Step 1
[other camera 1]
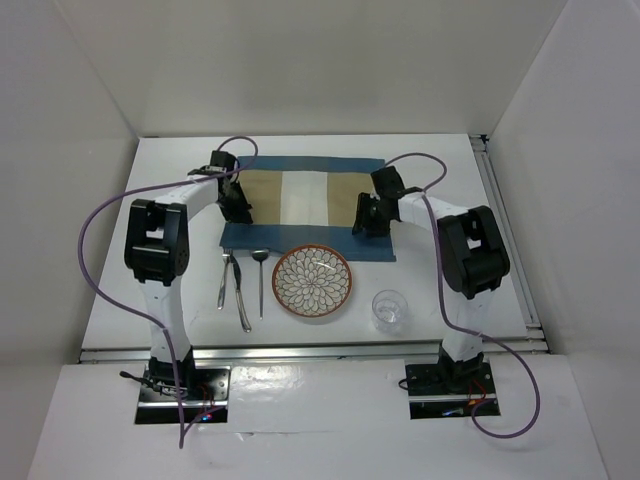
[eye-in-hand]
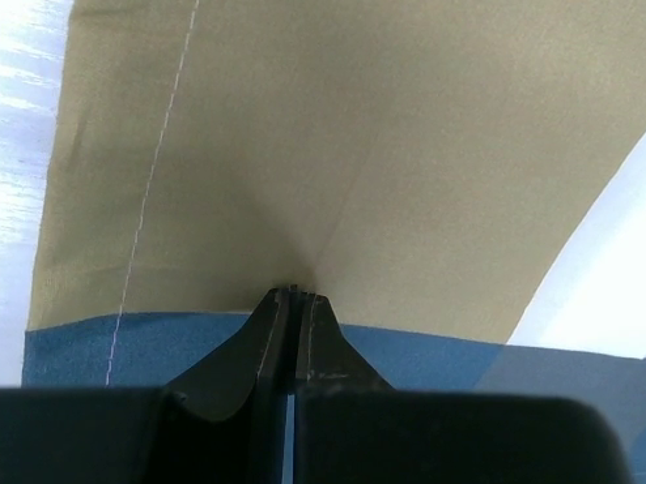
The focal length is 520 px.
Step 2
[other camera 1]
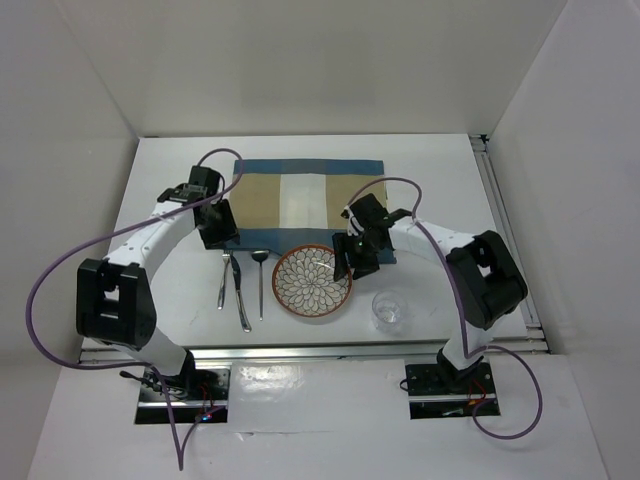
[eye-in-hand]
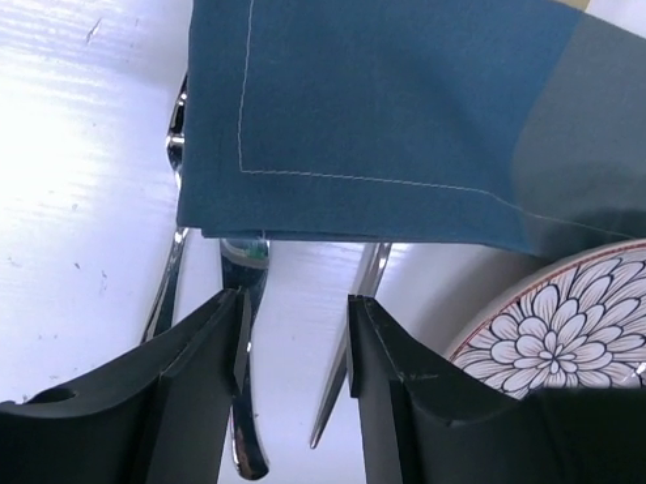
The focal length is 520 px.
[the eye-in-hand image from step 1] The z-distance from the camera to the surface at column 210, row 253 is 0.131 m.
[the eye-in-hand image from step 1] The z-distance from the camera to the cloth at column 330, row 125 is 0.121 m.
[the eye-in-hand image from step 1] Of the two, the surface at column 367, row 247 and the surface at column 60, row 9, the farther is the surface at column 367, row 247.
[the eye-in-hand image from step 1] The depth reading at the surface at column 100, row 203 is 0.114 m.
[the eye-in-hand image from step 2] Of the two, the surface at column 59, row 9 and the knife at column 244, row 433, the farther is the knife at column 244, row 433.
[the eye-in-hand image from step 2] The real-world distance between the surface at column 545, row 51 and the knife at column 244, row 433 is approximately 0.251 m.
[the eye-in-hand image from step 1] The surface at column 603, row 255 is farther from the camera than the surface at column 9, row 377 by 0.044 m.
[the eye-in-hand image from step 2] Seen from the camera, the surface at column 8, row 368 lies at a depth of 0.242 m.
